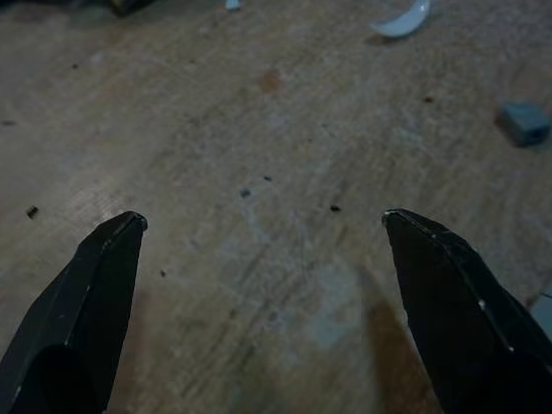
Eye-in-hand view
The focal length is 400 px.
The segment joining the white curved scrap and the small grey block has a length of 81 mm.
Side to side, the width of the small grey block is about 20 mm.
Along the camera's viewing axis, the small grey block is 147 mm out.
